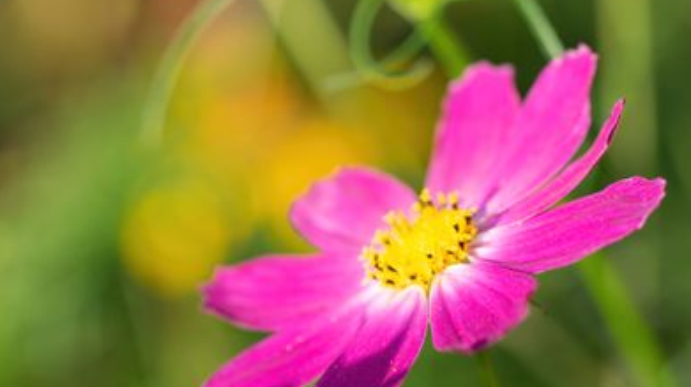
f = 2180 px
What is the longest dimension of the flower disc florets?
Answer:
17 mm.
